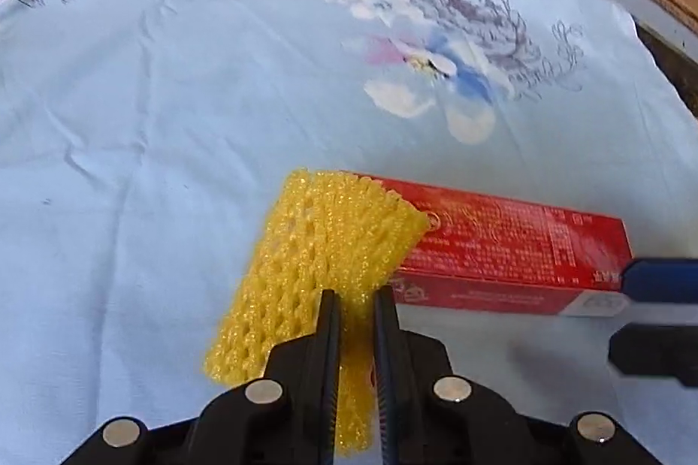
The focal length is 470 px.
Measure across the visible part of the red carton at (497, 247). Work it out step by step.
Real size ≈ 4.6 cm
Endpoints: (487, 310), (506, 198)
Apparent size = sqrt((506 - 487)^2 + (310 - 198)^2) = 114 px
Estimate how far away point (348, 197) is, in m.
0.14
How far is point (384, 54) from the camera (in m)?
0.27
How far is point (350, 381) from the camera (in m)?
0.12
